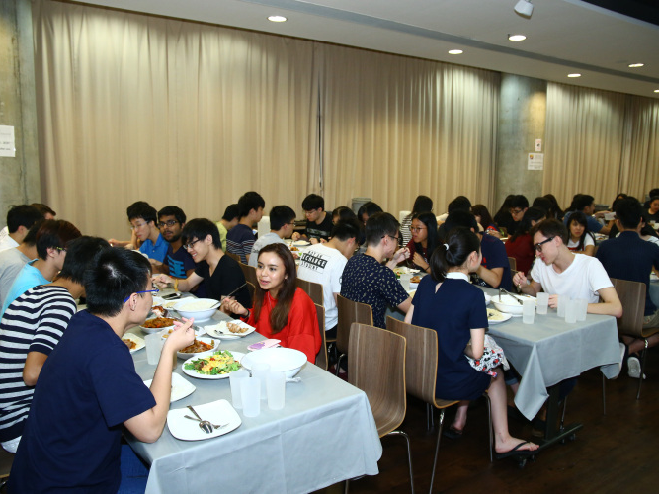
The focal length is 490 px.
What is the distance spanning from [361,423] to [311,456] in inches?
9.0

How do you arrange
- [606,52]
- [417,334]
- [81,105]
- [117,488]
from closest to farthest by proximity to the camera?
1. [117,488]
2. [417,334]
3. [81,105]
4. [606,52]

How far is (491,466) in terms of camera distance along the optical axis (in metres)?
2.81

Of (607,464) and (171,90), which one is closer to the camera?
(607,464)

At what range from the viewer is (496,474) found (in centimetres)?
273

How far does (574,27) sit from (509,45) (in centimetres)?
113

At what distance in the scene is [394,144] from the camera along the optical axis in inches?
332

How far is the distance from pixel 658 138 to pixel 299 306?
45.4ft

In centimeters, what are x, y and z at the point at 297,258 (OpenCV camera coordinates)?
(-31, 11, 488)

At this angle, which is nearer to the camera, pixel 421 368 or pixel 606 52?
pixel 421 368

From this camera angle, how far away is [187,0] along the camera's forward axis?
4.99 m

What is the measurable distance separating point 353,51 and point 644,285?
5.76 m

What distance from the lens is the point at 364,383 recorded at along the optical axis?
8.34 ft

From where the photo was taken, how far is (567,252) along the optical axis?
129 inches

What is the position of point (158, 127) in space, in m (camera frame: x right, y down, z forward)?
(-2.19, -1.53, 6.36)

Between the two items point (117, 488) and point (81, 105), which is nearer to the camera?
point (117, 488)

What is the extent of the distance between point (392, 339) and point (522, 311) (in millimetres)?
1088

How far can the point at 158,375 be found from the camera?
5.33 ft

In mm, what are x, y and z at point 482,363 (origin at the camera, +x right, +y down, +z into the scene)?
(816, 618, 2623)

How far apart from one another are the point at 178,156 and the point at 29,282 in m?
4.30

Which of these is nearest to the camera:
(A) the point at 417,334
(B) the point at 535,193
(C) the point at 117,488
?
(C) the point at 117,488

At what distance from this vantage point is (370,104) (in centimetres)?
809

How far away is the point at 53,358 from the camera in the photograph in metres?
1.57
